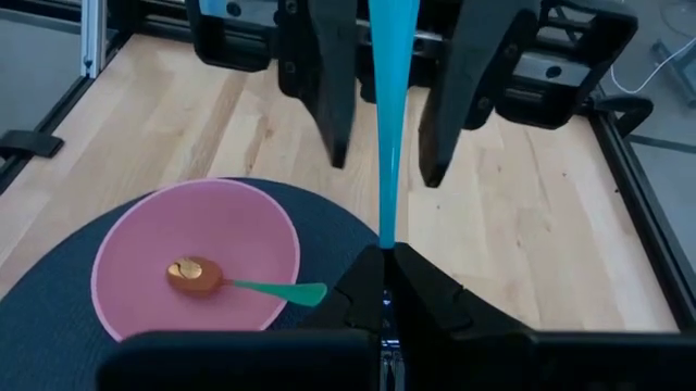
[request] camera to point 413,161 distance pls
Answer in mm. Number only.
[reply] 460
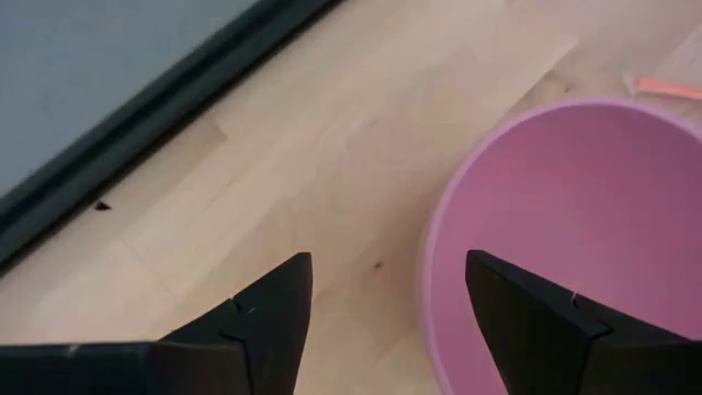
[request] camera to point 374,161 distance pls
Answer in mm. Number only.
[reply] 196
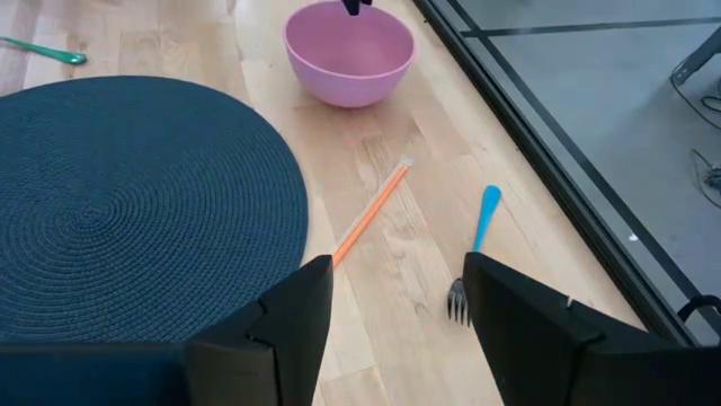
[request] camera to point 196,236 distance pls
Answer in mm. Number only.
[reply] 328
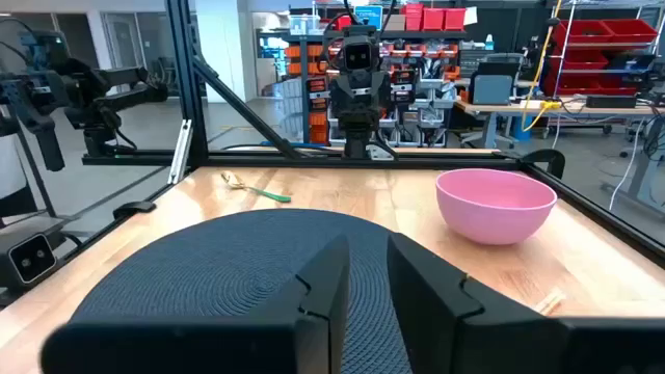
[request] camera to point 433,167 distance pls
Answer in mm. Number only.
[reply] 752
